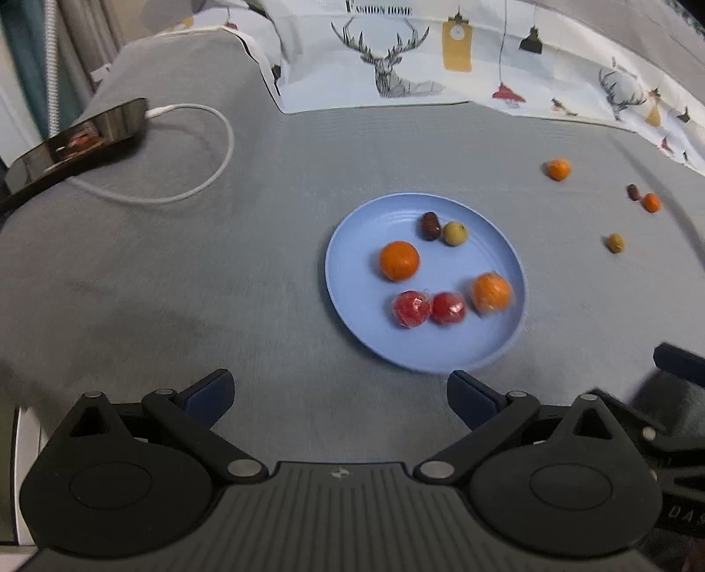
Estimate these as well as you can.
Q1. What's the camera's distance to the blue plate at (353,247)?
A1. Approximately 32.1 cm

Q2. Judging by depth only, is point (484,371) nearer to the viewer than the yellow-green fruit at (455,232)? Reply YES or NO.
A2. YES

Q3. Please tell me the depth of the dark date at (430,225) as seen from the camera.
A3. Approximately 32.9 cm

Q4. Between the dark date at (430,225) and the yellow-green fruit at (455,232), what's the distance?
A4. Approximately 2.7 cm

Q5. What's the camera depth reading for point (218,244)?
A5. Approximately 23.9 cm

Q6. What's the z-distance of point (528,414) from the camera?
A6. Approximately 7.8 cm

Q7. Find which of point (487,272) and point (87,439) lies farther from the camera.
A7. Point (487,272)

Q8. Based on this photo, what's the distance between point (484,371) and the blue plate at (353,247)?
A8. Approximately 17.3 cm

